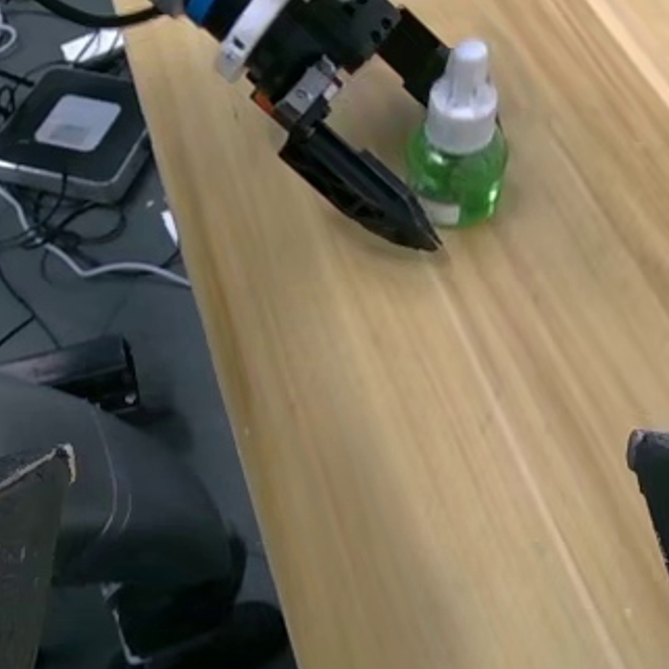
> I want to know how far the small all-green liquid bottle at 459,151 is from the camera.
32.8 centimetres
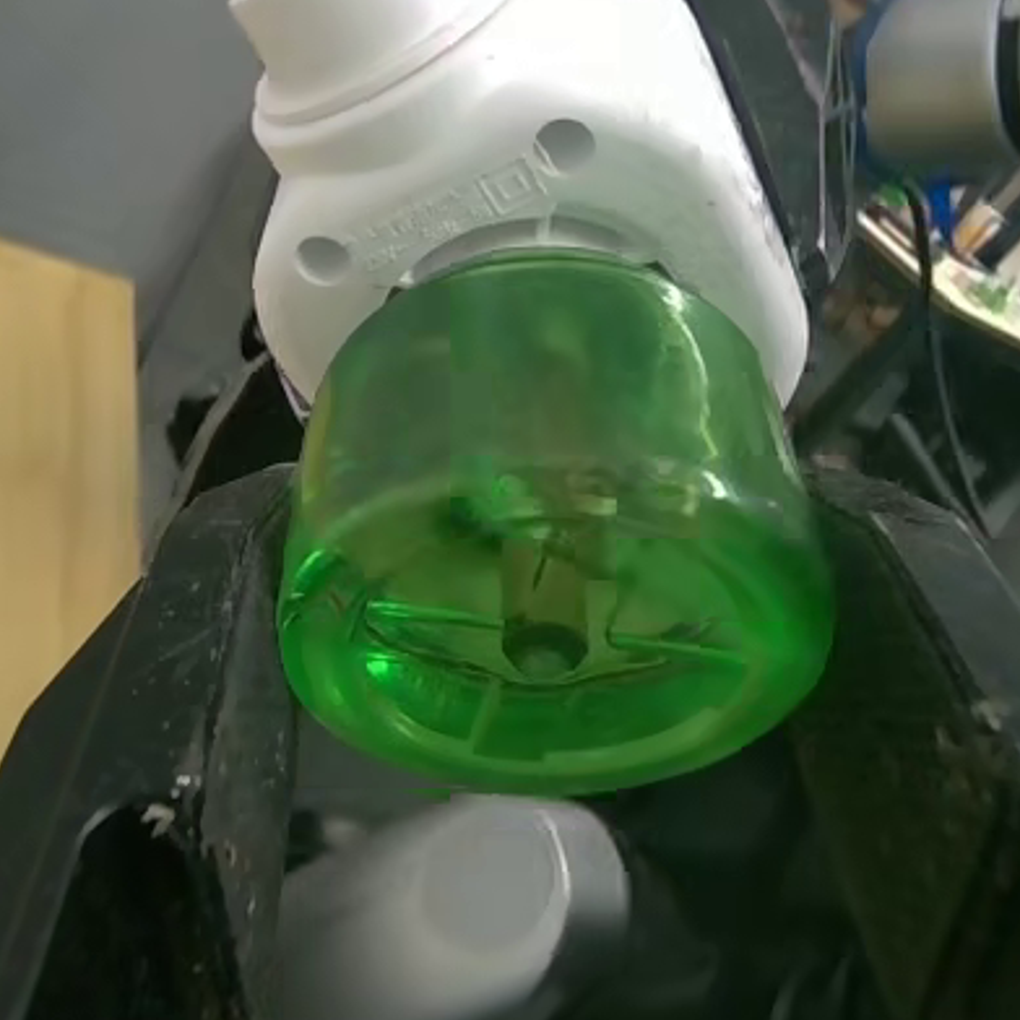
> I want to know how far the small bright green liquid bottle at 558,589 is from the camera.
7.6 centimetres
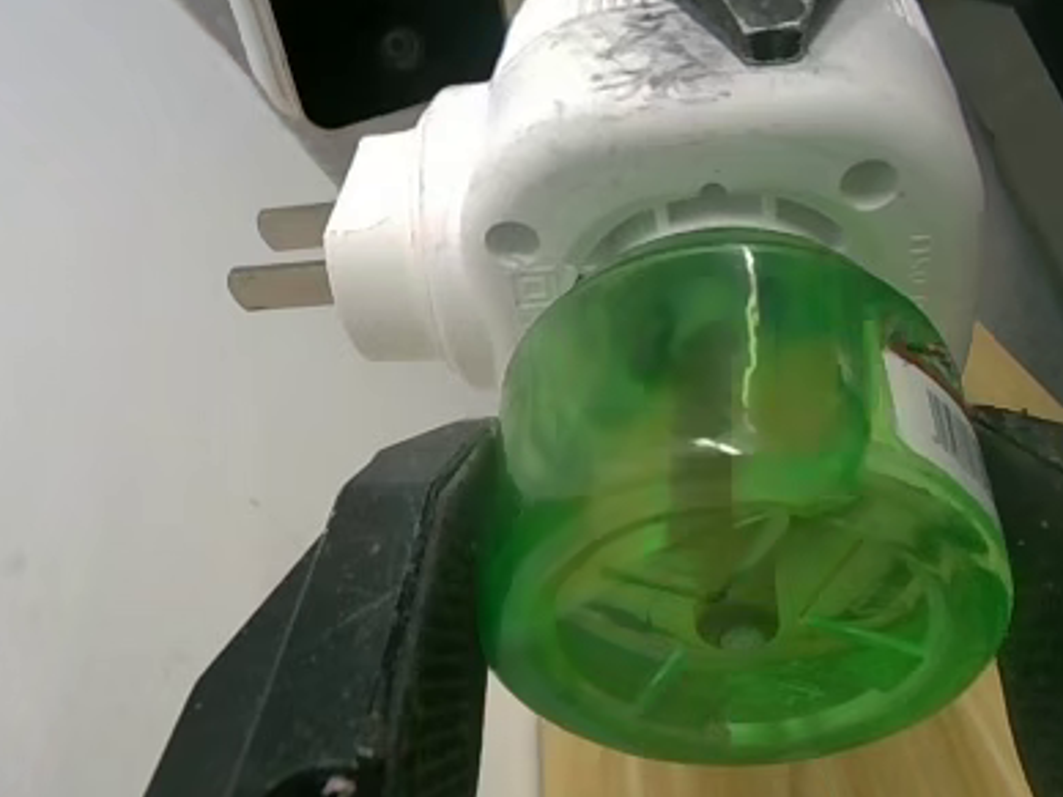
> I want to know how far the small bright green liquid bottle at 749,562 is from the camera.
7.9 centimetres
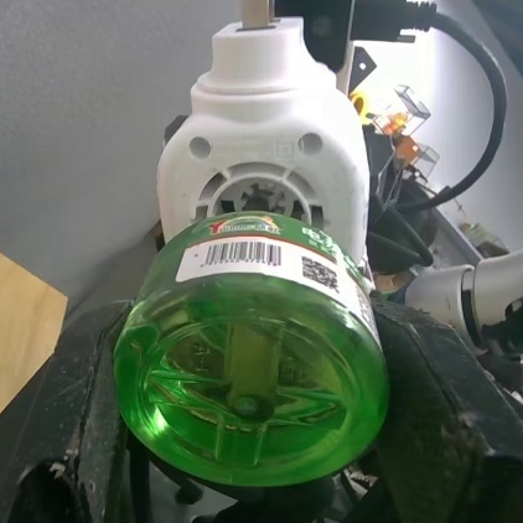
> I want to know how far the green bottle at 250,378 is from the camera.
7.8 centimetres
